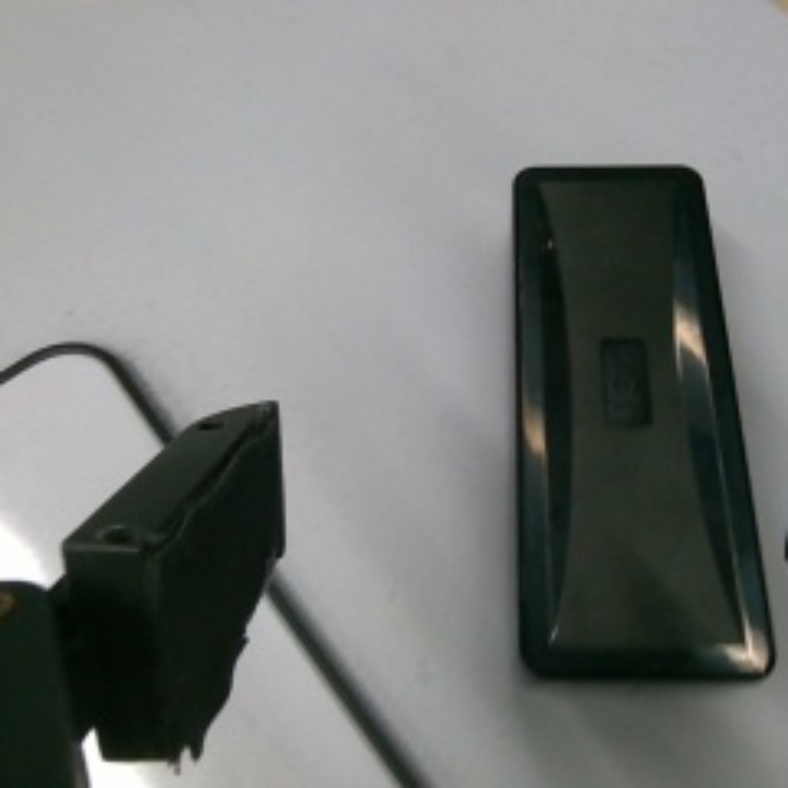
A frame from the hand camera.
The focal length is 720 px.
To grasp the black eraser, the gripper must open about 4.6cm.
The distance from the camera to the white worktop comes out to 22.4cm.
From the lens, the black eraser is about 15.1cm away.
